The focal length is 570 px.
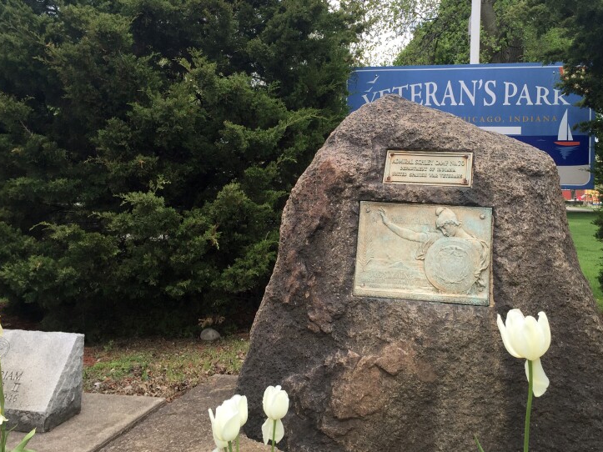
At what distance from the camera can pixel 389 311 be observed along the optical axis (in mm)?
3108

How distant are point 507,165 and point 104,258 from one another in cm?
361

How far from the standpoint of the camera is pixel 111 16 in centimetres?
529

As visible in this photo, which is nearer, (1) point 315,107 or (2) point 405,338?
(2) point 405,338

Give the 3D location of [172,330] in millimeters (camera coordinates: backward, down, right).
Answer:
(-5888, 1067, -1316)

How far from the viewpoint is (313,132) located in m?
6.04

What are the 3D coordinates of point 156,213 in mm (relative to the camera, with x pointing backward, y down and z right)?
(-5086, -106, -1275)

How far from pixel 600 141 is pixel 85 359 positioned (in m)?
5.24

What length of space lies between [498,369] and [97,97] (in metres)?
4.39

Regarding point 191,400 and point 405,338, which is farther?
point 191,400

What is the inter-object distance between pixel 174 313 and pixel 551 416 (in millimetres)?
3934

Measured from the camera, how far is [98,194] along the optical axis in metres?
5.60

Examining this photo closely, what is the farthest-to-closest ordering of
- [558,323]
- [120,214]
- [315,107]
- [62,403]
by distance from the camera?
[315,107]
[120,214]
[62,403]
[558,323]

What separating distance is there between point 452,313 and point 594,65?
3.57 metres

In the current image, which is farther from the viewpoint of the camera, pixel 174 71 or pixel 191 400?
pixel 174 71

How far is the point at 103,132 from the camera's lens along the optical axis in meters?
5.29

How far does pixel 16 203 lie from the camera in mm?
5811

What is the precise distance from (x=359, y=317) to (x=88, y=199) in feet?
11.5

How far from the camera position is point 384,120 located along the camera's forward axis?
351 centimetres

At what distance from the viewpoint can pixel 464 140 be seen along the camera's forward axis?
10.9 ft

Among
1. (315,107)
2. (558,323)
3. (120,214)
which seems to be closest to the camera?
(558,323)

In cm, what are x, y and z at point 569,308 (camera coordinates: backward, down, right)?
(-294, 43, 139)

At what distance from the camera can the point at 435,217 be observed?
10.6 feet
